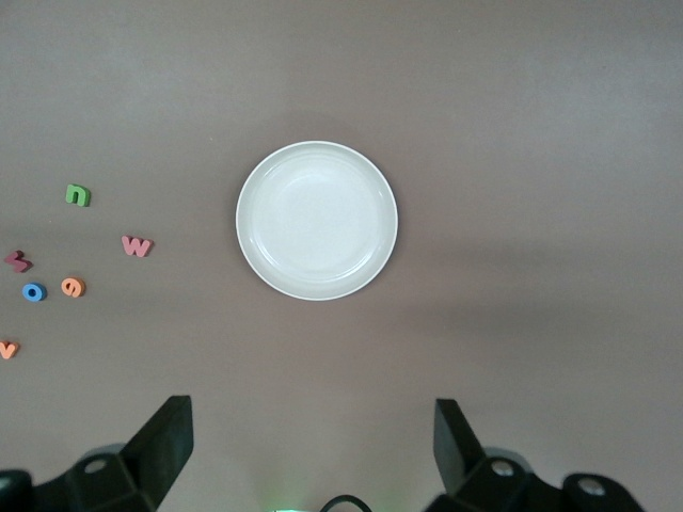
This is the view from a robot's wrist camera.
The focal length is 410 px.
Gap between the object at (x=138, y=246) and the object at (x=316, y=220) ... 0.118 m
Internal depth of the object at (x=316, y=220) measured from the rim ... 0.018 m
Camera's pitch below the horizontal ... 76°
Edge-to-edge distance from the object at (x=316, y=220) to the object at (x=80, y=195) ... 0.189 m
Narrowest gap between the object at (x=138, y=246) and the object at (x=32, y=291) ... 0.125 m
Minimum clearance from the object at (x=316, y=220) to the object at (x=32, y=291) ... 0.278 m
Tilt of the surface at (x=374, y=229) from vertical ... 68°
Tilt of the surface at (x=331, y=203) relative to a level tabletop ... 1°
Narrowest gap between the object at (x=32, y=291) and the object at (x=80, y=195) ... 0.120 m
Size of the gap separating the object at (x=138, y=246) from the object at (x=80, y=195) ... 0.058 m
